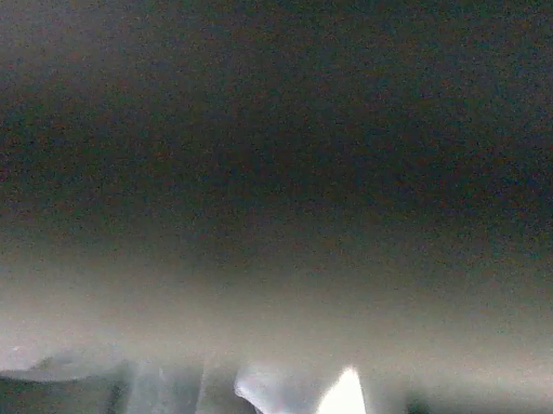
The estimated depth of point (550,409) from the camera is 1.6 in.
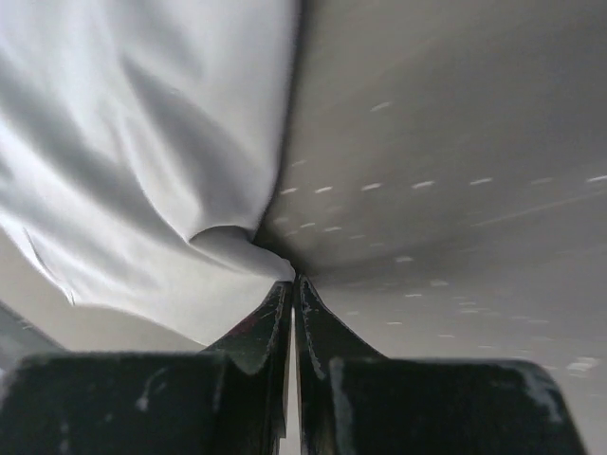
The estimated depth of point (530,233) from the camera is 4.3 in.
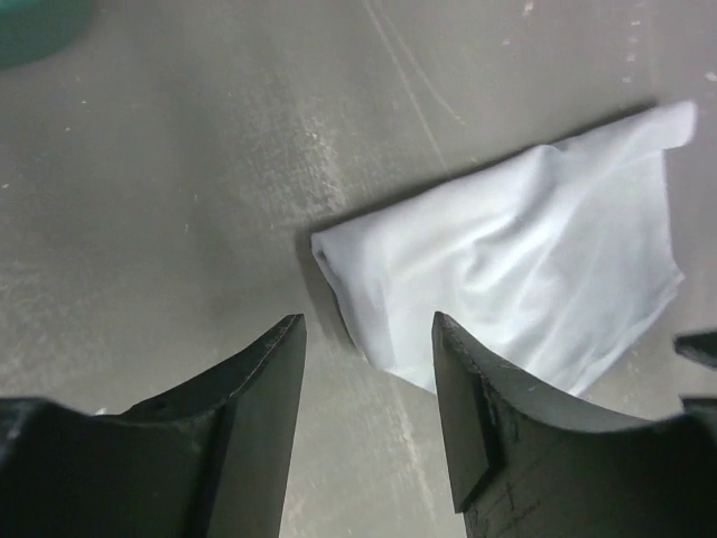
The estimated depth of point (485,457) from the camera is 3.2 in.
